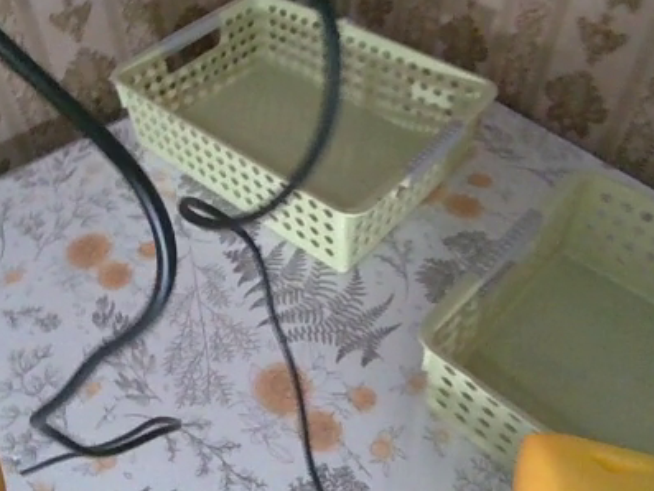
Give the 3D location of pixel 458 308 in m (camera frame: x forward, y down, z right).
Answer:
(0.417, 0.039, 0.082)

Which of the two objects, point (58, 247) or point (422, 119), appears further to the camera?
point (422, 119)

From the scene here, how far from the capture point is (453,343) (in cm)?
44.8

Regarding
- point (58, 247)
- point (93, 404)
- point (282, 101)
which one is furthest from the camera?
point (282, 101)

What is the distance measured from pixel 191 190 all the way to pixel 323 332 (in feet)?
0.648

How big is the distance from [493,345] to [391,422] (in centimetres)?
9.9

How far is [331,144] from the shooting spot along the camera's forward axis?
0.636m

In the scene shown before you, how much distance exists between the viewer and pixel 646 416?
1.501ft

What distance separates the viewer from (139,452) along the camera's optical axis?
43.0 cm

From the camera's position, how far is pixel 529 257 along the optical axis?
49.2 cm

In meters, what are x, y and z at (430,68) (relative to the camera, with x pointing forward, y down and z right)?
(0.599, -0.163, 0.094)

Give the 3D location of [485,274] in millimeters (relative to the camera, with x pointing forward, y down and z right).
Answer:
(433, 18, 102)

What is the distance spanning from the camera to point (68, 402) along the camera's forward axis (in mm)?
451

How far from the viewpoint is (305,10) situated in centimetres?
65.6

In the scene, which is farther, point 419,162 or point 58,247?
point 58,247

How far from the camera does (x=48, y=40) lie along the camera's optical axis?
0.630 m

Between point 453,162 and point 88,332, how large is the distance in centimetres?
35.3

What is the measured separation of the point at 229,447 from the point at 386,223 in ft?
0.715

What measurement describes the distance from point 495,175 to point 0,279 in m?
0.452

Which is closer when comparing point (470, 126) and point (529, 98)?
point (470, 126)

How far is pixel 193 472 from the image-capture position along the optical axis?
0.423 m

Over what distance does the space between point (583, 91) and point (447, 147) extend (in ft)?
0.664

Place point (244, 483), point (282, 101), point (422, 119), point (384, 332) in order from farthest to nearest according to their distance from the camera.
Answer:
point (282, 101), point (422, 119), point (384, 332), point (244, 483)
